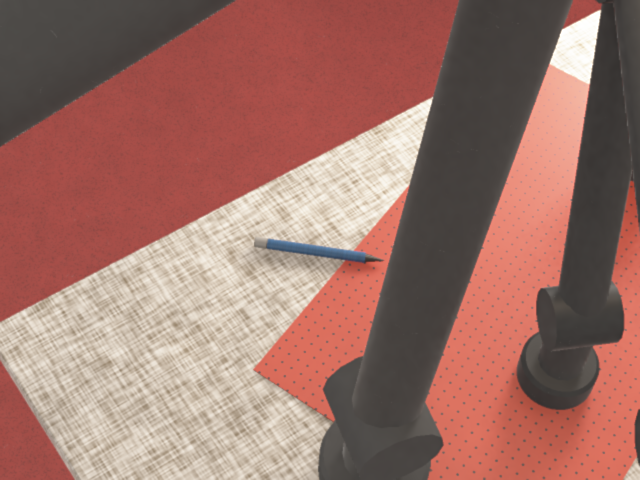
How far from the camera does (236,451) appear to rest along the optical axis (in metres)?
1.187

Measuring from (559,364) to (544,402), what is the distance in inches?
2.05

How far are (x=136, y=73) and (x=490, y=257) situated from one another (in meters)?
1.550

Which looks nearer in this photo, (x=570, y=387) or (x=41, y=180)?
(x=570, y=387)

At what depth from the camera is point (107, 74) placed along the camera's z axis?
57.6cm

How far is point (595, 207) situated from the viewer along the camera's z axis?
1041mm

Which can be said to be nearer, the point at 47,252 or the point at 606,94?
the point at 606,94

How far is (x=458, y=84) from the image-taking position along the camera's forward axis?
0.720m

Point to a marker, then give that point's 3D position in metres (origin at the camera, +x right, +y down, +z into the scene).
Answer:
(314, 250), at (-0.006, 0.011, 1.309)

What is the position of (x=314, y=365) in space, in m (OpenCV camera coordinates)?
(-0.006, 0.126, 1.242)

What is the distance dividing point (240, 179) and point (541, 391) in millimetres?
1431

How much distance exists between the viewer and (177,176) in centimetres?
255.3

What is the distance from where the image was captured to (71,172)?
2.548 meters

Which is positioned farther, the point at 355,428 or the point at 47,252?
the point at 47,252

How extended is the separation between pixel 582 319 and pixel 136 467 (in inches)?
17.26

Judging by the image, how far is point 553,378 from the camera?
1.205 metres

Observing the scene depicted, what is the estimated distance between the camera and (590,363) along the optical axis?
1216 mm

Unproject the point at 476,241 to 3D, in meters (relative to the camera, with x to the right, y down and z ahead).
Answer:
(0.105, 0.001, 0.835)
